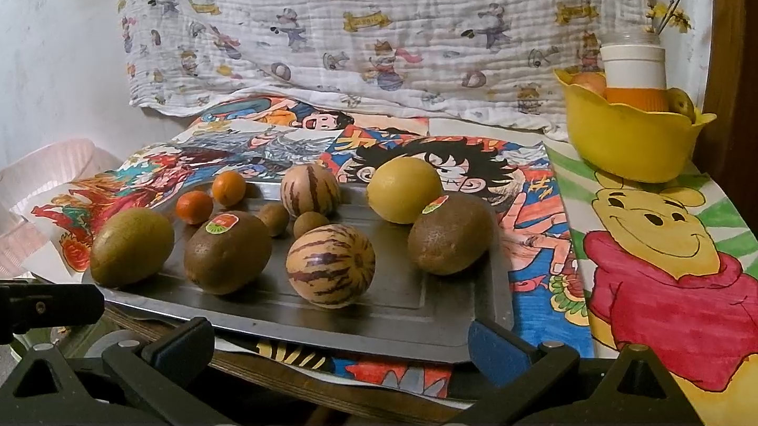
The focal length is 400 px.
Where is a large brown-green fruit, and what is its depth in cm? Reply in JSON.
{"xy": [131, 247], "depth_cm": 24.8}
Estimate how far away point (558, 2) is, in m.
0.415
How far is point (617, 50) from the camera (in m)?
0.318
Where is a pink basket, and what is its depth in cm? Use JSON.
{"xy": [4, 221], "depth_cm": 90.7}
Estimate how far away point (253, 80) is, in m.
0.648
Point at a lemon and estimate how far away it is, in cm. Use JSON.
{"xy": [403, 190], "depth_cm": 30.9}
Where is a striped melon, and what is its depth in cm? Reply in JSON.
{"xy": [331, 266], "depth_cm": 21.5}
